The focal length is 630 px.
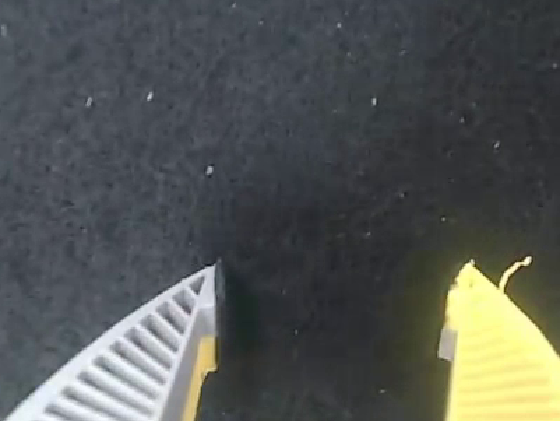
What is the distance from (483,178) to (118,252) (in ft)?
0.242

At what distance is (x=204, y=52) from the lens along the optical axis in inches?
4.64

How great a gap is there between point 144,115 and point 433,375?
79 millimetres

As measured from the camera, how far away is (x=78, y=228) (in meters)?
0.121

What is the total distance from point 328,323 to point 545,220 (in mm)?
49

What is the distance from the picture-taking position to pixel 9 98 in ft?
0.378

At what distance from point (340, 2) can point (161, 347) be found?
70 mm

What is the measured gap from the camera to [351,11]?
12.0 cm

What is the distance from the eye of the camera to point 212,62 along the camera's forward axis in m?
0.118

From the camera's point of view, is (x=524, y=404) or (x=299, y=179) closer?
(x=524, y=404)

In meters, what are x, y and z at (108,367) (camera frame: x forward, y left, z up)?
(0.094, 0.025, -0.023)

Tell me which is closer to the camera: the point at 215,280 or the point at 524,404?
the point at 524,404

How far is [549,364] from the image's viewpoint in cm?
9.9

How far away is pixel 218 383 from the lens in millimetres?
129

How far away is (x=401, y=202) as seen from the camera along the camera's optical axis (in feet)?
0.416

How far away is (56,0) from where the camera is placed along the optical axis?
0.113 metres

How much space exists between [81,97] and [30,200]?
2.2 cm

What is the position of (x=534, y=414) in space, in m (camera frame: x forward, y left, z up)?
(0.089, -0.035, -0.028)

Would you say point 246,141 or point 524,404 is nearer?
point 524,404

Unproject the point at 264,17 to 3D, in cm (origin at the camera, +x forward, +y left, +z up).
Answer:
(11.8, 0.3, 3.6)

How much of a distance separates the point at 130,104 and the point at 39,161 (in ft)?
0.065
